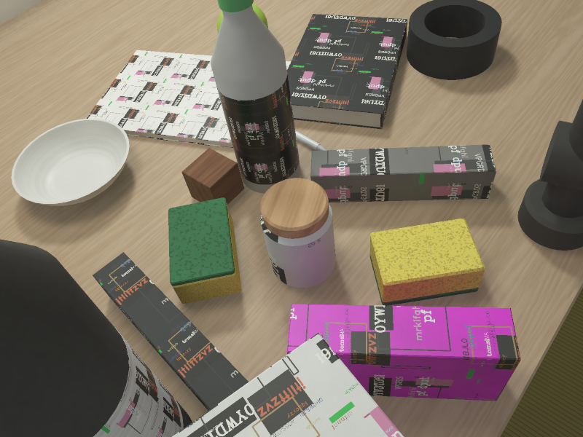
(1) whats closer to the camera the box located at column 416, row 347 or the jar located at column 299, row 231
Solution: The box.
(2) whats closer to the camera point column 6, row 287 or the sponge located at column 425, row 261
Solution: Point column 6, row 287.
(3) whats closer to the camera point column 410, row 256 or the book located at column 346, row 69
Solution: Point column 410, row 256.
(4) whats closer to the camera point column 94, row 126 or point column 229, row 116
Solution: Point column 229, row 116.
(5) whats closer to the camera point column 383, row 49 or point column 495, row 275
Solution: Point column 495, row 275.
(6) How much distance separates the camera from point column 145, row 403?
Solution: About 31.8 cm.
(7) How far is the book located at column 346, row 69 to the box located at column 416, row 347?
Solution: About 41.0 cm.
